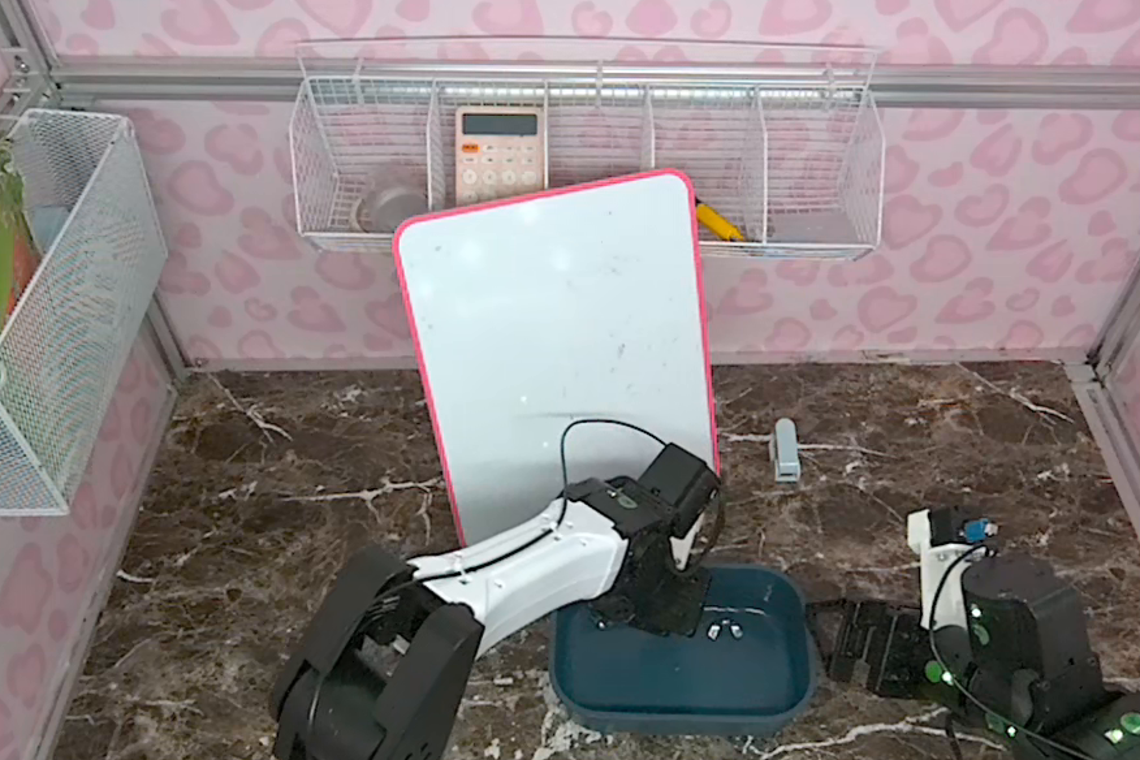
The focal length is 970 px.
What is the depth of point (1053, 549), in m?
1.051
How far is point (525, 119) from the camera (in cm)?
96.4
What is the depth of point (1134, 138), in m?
1.041
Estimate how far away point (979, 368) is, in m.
1.226
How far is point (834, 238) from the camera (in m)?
1.016
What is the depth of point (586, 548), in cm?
67.6
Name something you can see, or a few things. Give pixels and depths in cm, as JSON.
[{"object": "pink calculator", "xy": [499, 150], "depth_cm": 96.1}, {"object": "green paper packets", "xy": [12, 267], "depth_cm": 74.7}, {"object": "white mesh side basket", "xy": [18, 435], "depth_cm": 74.2}, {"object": "metal bowl in basket", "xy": [378, 211], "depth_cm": 94.7}]
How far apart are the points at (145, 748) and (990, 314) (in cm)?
107.2
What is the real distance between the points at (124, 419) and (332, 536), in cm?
31.8
